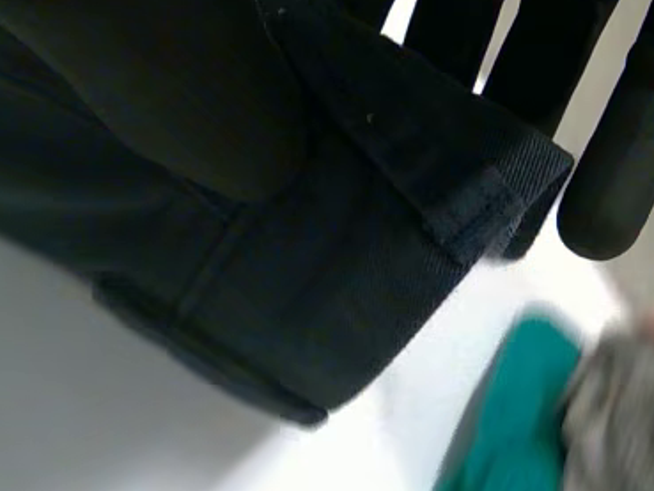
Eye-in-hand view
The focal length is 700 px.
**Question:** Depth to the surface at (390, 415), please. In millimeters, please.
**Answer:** 304

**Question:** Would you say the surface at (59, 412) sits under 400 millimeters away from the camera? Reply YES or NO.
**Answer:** YES

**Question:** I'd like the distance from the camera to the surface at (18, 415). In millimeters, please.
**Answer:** 194

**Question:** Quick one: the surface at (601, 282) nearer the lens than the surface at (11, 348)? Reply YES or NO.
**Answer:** NO

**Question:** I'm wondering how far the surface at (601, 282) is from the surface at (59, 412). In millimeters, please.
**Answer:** 532

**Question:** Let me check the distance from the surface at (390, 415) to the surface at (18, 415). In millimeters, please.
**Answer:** 158

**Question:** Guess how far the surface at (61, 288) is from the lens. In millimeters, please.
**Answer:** 221

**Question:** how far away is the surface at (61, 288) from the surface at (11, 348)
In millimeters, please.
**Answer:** 26

